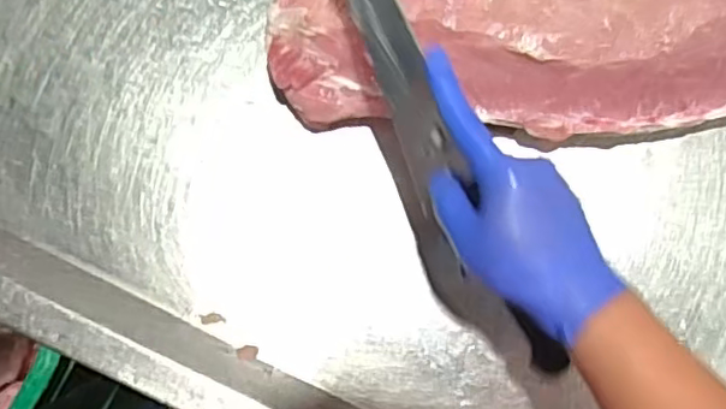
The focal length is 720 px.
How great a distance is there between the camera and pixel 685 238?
1.758 ft

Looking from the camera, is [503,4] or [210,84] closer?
[503,4]

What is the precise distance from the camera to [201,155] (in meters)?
0.544

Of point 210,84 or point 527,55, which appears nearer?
point 527,55

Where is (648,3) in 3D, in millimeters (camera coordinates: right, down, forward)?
(205, -145, 489)

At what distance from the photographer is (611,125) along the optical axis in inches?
19.94

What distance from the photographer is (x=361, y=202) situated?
542 mm

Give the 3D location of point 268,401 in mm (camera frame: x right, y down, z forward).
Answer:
(-62, 132, 503)

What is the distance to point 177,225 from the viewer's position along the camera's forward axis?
53.8 centimetres

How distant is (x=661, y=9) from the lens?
488 mm

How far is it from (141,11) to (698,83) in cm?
42.1

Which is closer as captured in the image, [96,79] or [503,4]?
[503,4]

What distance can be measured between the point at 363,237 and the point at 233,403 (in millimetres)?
144

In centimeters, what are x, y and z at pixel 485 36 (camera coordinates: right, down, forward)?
(8.4, -11.6, 48.5)

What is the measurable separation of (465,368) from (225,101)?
266 millimetres

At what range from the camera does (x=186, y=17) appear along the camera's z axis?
1.815 feet

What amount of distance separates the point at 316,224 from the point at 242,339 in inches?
3.81

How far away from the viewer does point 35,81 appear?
0.546 m

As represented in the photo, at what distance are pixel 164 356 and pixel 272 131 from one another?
0.174m

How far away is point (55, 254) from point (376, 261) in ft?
0.730

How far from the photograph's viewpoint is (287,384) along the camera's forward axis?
1.687 ft
